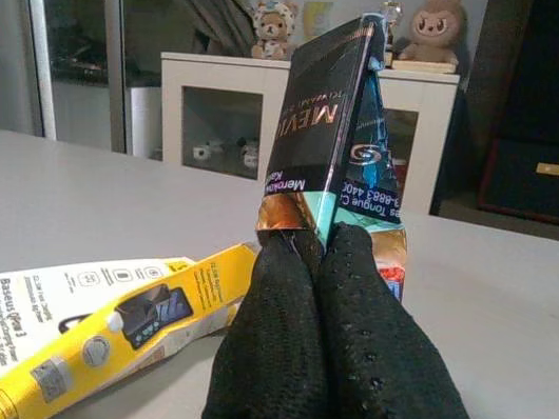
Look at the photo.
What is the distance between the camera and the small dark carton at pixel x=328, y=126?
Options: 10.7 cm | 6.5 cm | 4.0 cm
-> 10.7 cm
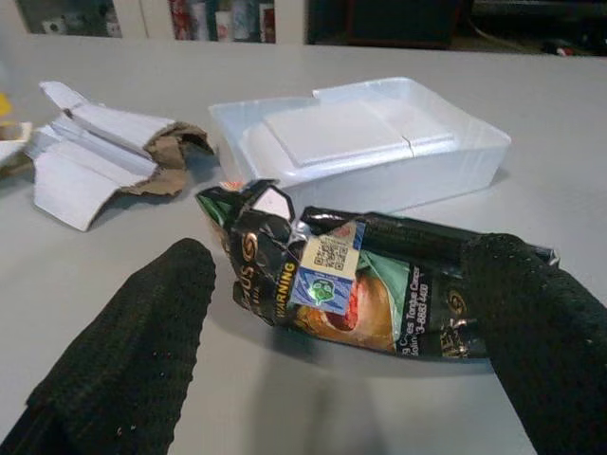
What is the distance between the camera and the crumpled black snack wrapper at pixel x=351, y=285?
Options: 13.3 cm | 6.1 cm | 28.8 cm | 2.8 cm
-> 13.3 cm
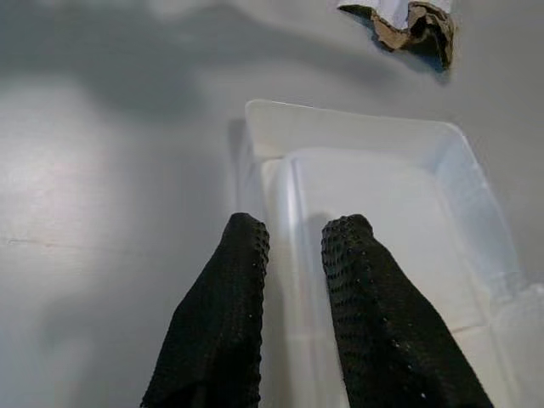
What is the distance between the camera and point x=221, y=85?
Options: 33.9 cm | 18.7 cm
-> 18.7 cm
